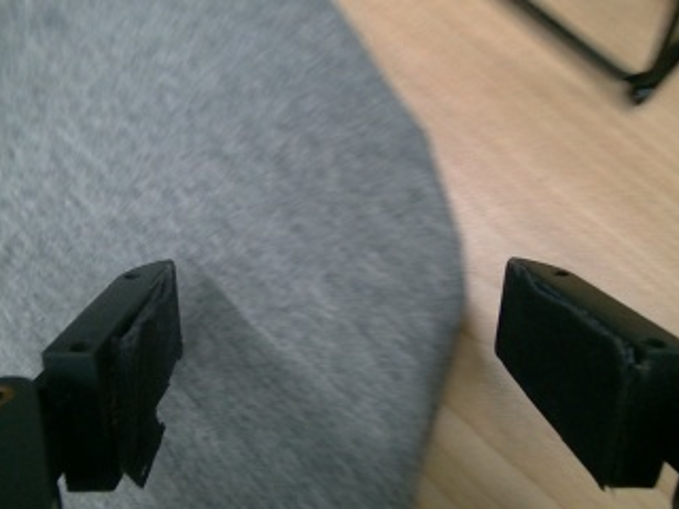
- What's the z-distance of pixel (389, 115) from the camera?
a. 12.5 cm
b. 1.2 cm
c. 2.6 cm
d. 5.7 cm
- a
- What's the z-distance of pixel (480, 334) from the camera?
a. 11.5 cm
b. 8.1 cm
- a
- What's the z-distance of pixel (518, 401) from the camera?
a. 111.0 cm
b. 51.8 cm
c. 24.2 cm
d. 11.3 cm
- d
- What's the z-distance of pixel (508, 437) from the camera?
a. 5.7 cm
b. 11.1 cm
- b
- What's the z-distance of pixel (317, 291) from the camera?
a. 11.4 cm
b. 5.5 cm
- a
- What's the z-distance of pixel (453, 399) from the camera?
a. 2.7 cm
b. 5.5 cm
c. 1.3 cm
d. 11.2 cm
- d
